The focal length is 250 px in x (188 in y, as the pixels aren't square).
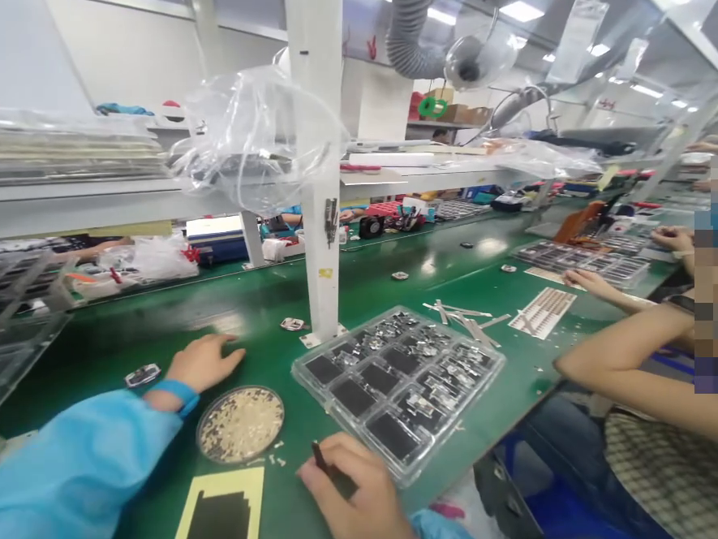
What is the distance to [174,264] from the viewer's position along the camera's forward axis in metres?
0.684

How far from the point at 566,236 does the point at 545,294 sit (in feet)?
1.634

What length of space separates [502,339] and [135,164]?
709 mm

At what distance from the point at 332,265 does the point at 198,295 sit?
0.566 meters

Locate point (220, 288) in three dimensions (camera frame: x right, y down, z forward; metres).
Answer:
(-0.443, 0.079, 0.768)

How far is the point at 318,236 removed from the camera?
355 millimetres

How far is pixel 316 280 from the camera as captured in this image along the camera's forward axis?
0.408 metres

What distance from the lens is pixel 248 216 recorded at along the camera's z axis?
0.690 meters

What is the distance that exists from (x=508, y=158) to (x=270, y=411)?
2.507ft

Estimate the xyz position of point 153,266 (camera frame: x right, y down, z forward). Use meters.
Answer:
(-0.590, -0.012, 0.663)

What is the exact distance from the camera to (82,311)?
624mm

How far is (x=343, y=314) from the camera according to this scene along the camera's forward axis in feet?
2.138

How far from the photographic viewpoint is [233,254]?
0.813 meters

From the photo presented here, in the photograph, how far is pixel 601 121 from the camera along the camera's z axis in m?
1.655

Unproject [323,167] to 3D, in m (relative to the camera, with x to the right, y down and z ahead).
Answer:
(-0.043, -0.164, 0.294)

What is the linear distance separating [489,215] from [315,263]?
1528mm

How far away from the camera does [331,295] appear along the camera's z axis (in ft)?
1.453
